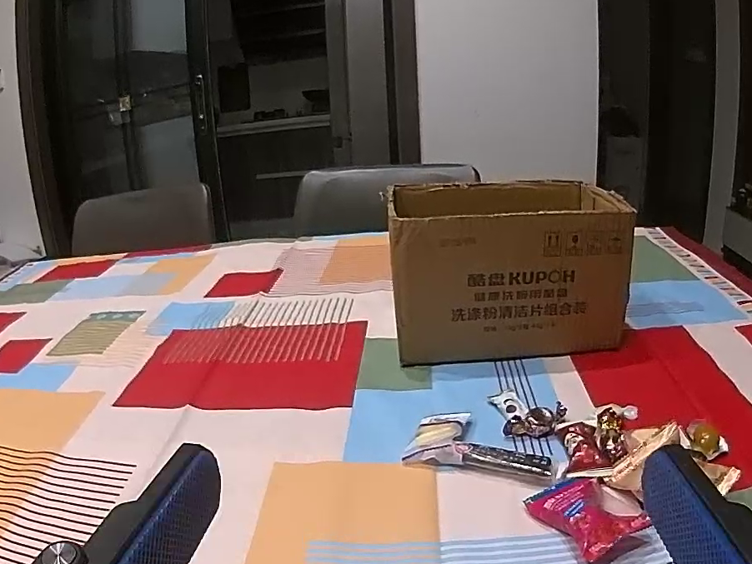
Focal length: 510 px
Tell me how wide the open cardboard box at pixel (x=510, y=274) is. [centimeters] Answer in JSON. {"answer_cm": 22.9}
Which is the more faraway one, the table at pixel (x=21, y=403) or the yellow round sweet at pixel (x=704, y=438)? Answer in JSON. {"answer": "table"}
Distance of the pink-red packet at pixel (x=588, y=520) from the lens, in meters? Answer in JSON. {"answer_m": 0.280}
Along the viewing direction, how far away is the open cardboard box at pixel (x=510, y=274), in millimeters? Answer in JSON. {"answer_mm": 463}
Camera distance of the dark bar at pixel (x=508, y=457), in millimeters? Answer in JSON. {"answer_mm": 353}
